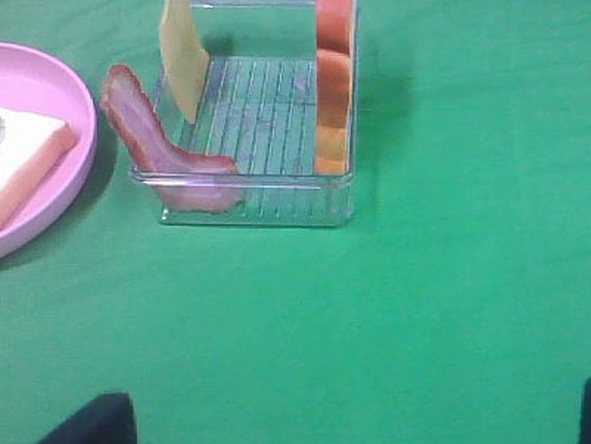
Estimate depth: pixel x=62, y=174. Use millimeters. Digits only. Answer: 506
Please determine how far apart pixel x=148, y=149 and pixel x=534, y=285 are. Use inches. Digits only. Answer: 9.7
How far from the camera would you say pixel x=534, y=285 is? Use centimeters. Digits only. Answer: 43.1
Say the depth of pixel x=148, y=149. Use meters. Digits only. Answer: 0.460
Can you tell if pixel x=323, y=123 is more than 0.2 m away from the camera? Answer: Yes.
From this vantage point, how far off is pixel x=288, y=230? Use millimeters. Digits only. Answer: 470
